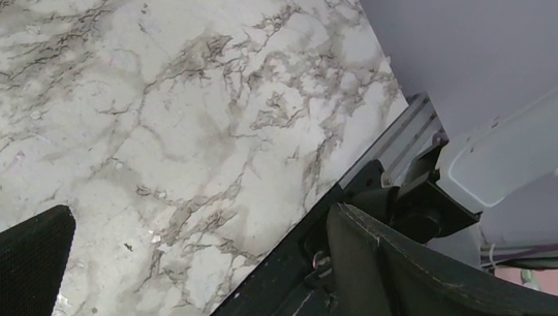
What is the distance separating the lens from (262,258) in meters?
0.442

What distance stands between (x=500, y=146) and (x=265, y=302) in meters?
0.246

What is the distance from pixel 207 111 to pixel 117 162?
112 mm

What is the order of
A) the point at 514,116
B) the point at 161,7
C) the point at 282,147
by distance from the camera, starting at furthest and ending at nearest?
the point at 282,147, the point at 161,7, the point at 514,116

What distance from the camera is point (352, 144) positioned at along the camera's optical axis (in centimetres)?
59.7

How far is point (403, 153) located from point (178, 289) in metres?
0.426

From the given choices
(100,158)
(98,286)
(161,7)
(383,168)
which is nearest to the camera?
(98,286)

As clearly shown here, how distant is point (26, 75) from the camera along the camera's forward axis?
0.309 metres

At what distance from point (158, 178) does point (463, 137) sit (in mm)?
280

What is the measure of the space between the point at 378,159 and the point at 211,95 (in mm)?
282

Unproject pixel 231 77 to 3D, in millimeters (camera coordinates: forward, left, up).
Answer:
(463, 50, 83)

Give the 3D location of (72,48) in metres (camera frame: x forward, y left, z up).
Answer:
(0.340, 0.165, 0.088)

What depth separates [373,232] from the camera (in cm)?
11.7

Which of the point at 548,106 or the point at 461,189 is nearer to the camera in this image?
the point at 548,106

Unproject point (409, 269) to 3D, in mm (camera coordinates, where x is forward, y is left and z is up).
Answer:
(94, -26, -22)

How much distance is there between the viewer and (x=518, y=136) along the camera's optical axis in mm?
372

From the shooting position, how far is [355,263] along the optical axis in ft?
0.414

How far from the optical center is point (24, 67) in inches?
12.18

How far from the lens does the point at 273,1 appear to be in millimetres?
540

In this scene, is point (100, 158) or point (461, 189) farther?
point (461, 189)

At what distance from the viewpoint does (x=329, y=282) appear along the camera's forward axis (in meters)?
0.490

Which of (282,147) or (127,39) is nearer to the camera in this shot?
(127,39)

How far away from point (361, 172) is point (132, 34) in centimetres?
33.4
